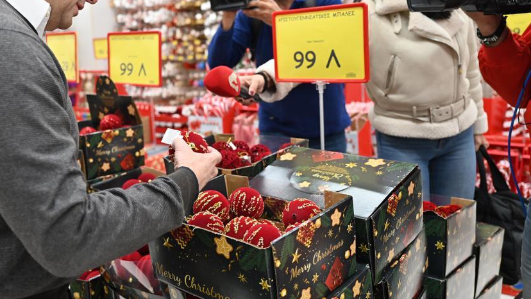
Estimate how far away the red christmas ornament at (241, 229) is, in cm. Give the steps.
Opposite edges: (225, 233), (257, 219)
True size ≈ 6.9 cm
Size in pixels = √((257 − 225)² + (233 − 219)²) = 35 px
Focal length ≈ 500 px
Distance from the camera = focal length × true size ÷ size in pixels = 500 × 6.9 ÷ 35 = 98.6 cm
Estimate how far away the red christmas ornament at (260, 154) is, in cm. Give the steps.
Opposite edges: (251, 161), (270, 151)
True size ≈ 6.6 cm
Size in pixels = √((270 − 251)² + (161 − 151)²) = 21 px
Distance from the camera = focal length × true size ÷ size in pixels = 500 × 6.6 ÷ 21 = 157.1 cm
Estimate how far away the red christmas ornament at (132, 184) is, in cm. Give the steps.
Opposite edges: (121, 188), (139, 179)
True size ≈ 6.3 cm
Size in pixels = √((139 − 121)² + (188 − 179)²) = 20 px
Distance from the camera = focal length × true size ÷ size in pixels = 500 × 6.3 ÷ 20 = 157.5 cm
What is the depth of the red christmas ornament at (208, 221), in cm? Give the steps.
Opposite edges: (188, 218), (224, 230)
True size ≈ 7.7 cm
Size in pixels = √((224 − 188)² + (230 − 218)²) = 38 px
Distance from the camera = focal length × true size ÷ size in pixels = 500 × 7.7 ÷ 38 = 101.3 cm
